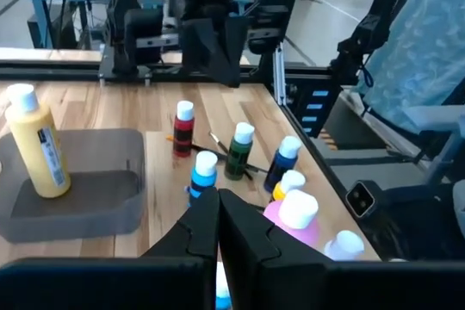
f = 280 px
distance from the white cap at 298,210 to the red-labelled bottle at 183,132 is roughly 0.279m
